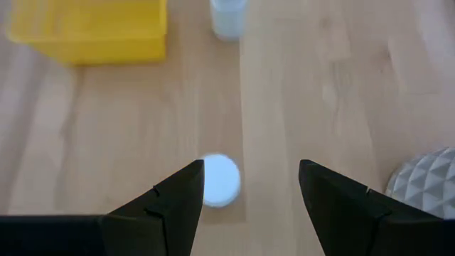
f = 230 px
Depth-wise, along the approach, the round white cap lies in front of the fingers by 51 millimeters.
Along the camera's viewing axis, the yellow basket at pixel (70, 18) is 294 millimeters out.
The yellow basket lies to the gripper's left.
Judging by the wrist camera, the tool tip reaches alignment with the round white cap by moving down.
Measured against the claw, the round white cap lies left.
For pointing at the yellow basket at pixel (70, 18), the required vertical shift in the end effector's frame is up.
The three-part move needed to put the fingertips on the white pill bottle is 9 millimeters left, 76 millimeters up and 196 millimeters forward.
